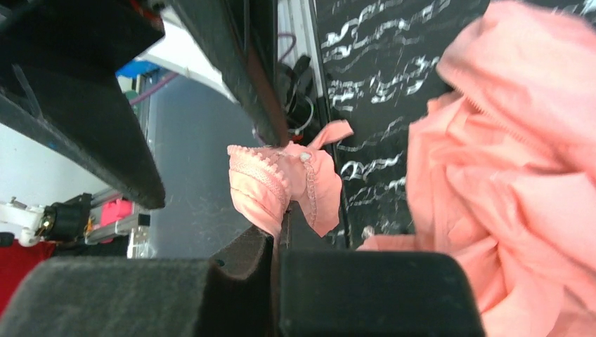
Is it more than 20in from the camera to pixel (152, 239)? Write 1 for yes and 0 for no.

1

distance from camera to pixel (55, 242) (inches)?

33.8in

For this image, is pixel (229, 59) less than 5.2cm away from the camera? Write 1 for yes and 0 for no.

0

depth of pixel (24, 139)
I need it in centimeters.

179.1cm

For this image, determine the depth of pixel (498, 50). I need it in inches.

12.2in

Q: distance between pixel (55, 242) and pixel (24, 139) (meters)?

1.379m

